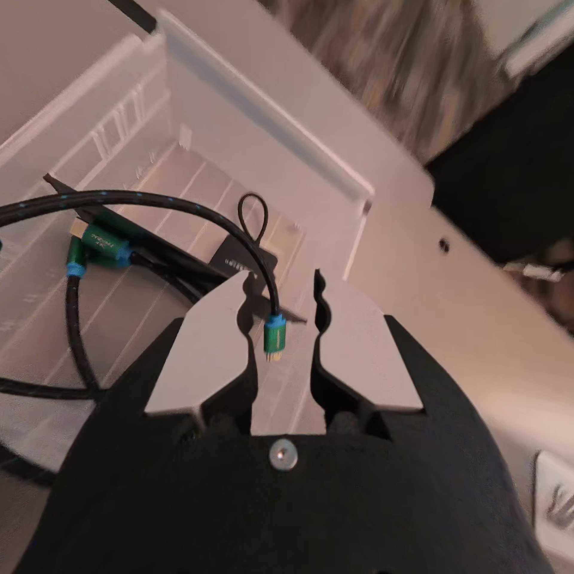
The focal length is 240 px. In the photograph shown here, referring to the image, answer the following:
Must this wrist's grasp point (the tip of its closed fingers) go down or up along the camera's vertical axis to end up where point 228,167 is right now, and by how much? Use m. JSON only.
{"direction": "up", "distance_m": 0.128}

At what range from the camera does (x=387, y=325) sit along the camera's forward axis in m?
0.09

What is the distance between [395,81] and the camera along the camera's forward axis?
1.77m

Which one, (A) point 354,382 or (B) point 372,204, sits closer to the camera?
(A) point 354,382

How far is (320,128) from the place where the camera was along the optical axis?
1.188ft

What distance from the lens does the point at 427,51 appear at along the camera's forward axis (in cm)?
205.9

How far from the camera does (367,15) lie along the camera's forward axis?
176.1cm

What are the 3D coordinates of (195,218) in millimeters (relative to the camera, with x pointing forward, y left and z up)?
(256, 97, 73)

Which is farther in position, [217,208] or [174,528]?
[217,208]

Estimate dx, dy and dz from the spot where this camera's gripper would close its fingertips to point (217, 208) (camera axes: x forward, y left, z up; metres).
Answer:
(0.124, 0.076, 0.080)

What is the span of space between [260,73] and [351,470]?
436mm

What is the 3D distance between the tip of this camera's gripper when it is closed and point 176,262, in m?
0.10

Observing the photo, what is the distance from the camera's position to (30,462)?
0.15m

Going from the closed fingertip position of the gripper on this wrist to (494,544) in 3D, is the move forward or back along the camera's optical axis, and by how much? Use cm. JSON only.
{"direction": "back", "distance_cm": 10.6}

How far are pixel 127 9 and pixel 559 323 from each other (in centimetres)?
345.2

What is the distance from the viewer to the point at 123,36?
0.844 ft

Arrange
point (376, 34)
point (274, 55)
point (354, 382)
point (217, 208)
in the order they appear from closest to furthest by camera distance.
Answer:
1. point (354, 382)
2. point (217, 208)
3. point (274, 55)
4. point (376, 34)

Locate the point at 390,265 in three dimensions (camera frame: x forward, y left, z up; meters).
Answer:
(0.393, -0.169, 0.035)

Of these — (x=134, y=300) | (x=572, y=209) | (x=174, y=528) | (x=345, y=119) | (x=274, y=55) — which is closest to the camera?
(x=174, y=528)

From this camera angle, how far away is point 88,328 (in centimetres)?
20.1

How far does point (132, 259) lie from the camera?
7.83 inches

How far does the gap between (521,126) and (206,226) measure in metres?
0.64

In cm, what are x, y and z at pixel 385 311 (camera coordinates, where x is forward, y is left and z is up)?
(36.8, -15.0, -3.8)

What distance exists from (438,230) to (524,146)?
0.800 ft

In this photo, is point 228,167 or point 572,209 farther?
point 572,209

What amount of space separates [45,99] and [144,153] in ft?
0.31

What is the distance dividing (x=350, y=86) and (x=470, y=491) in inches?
79.80
